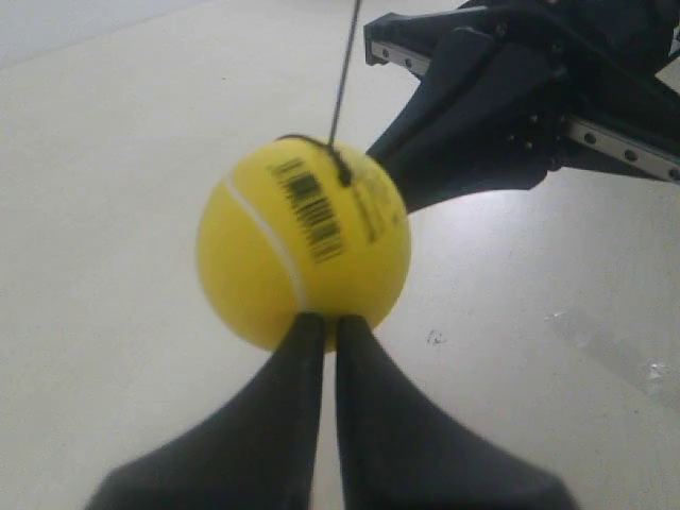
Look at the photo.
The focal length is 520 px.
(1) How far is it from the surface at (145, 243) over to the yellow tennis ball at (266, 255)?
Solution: approx. 0.244m
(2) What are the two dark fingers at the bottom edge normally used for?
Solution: They are normally used for gripping and holding objects.
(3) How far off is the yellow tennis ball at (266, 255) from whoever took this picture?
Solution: approx. 0.120m
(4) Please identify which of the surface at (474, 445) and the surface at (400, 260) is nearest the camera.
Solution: the surface at (474, 445)
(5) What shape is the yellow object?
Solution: It is round, like a sphere.
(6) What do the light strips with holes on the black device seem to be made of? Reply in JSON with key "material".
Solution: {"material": "metal"}
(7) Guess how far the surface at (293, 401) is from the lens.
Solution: approx. 0.077m
